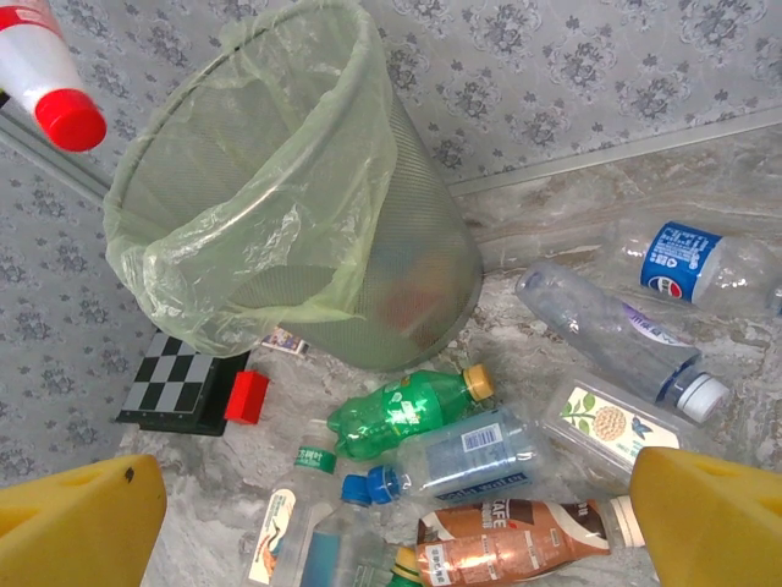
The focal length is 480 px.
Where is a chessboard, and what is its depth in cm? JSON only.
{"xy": [180, 390], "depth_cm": 62.6}
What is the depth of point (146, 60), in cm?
55.3
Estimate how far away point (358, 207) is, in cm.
31.7
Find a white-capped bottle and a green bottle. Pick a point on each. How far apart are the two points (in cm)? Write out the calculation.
White-capped bottle: pixel (728, 275), depth ≈ 35.7 cm
Green bottle: pixel (370, 424), depth ≈ 44.2 cm
Offset in the image plane ≈ 30.5 cm
Depth offset = 44.2 - 35.7 = 8.5 cm
Straight-line distance = √(offset in the image plane² + depth offset²) = √(30.5² + 8.5²) = 31.7 cm
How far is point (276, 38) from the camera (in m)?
0.434
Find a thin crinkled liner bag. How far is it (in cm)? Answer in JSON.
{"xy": [246, 202], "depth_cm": 27.8}
